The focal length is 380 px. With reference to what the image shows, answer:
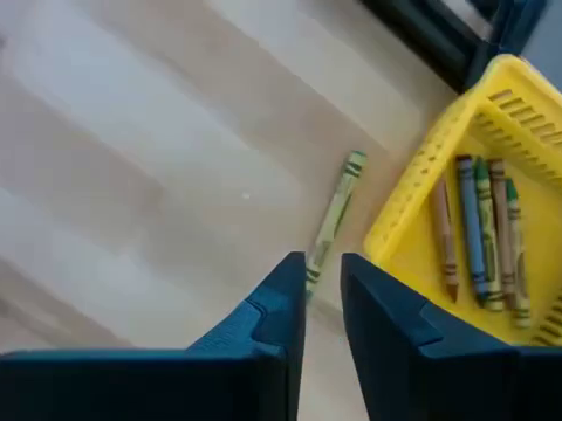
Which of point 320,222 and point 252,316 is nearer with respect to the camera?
point 252,316

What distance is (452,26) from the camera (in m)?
0.195

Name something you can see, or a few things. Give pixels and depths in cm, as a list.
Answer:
- yellow bin (425, 186): 16.1 cm
- yellow-green crayon (334, 216): 20.8 cm

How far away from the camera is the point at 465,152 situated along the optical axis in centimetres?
20.9

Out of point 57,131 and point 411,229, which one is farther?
point 411,229

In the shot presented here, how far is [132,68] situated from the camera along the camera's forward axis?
18.8 cm

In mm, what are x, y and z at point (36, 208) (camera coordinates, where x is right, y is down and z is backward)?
(-117, -1, -187)

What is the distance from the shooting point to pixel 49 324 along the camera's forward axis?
0.632 ft

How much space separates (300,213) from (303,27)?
0.317 feet

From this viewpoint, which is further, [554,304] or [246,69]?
[554,304]

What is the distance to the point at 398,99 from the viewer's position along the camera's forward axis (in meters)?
0.207

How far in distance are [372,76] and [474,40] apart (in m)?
0.056

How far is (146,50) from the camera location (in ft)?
0.617

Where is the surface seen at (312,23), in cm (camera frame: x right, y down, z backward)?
(1.6, -9.7, -19.8)

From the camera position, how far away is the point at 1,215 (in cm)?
18.6

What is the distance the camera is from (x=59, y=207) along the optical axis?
0.189 metres

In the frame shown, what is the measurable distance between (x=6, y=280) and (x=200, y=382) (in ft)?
0.651

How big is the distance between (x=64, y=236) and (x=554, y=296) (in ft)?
0.900
